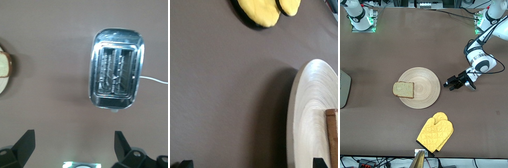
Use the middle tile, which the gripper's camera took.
jaw alignment to the plate located at x=312, y=110 = Right by 3 inches, up by 0 inches
the plate located at x=312, y=110 offset from the fingertips along pointing direction = 6 inches
